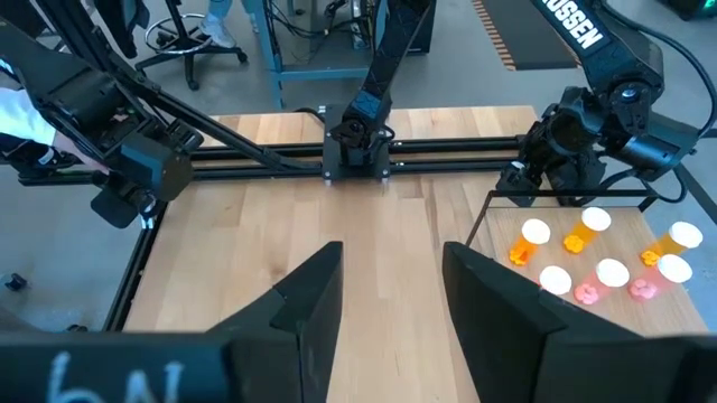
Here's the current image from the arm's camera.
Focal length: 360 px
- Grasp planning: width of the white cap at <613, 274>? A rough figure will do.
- 3 cm
